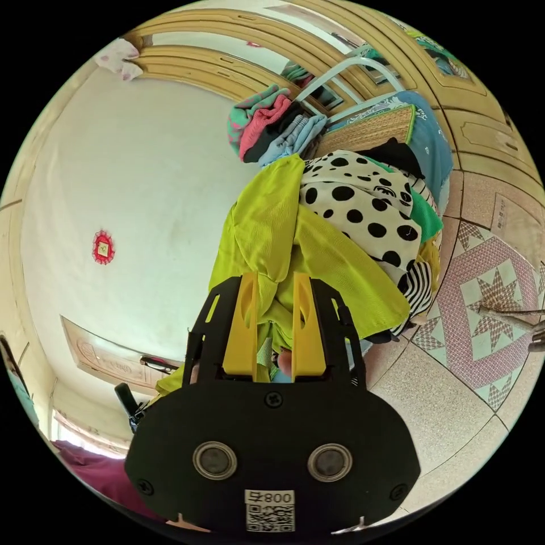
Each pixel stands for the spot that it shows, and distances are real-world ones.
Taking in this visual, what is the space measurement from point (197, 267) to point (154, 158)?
0.892 m

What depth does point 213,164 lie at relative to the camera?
89.2 cm

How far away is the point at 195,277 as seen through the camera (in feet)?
3.823

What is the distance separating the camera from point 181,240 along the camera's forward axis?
1.028m

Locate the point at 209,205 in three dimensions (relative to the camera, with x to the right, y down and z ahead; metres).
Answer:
(-0.457, -0.509, 1.002)

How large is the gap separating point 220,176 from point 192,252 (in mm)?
589

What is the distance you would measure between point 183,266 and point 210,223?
1.274ft

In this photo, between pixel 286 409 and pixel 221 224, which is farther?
pixel 221 224

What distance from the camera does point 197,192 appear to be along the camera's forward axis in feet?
3.081

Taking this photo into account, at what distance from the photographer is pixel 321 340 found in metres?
0.070

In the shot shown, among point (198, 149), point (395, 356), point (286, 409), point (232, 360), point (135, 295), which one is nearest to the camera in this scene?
point (286, 409)

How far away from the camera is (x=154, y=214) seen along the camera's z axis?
886 millimetres

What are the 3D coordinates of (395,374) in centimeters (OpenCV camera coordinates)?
(57.3, 45.5, 53.4)

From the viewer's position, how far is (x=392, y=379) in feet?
1.759

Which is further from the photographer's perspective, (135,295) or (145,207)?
(135,295)

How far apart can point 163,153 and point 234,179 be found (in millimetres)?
571

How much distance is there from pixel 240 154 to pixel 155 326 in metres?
1.551

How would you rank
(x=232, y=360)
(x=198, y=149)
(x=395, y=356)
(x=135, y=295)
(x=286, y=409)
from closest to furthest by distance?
(x=286, y=409)
(x=232, y=360)
(x=395, y=356)
(x=198, y=149)
(x=135, y=295)

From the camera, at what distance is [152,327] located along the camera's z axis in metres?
1.184

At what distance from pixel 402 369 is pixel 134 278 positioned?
6.023ft

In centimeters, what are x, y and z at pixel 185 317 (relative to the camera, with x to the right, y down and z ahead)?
(-78.8, 35.3, 126.1)

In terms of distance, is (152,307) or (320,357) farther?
(152,307)

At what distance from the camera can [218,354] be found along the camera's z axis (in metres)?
0.063
